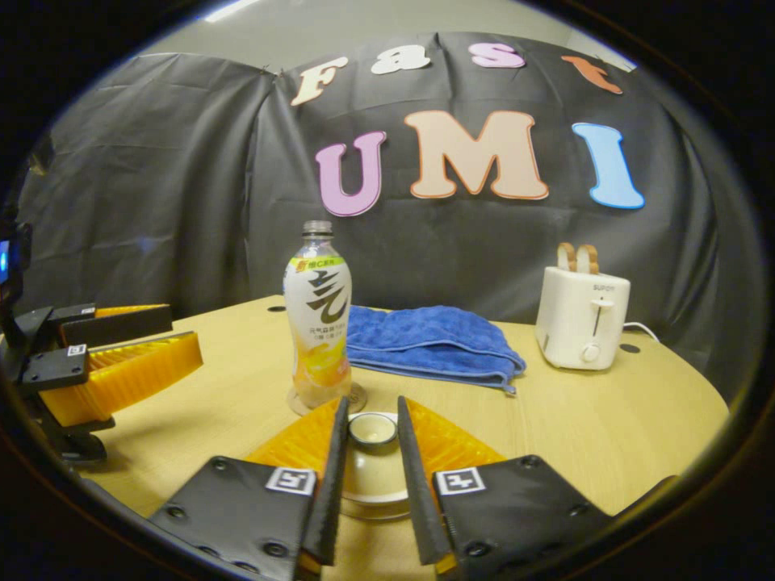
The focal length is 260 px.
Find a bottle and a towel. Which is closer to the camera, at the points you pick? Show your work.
Bottle: at (316, 322), depth: about 20.7 cm
Towel: at (430, 342), depth: about 35.9 cm
Compare the depths: 20.7 < 35.9
Answer: bottle
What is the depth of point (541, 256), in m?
0.552
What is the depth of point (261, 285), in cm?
104.0
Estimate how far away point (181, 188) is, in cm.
70.6
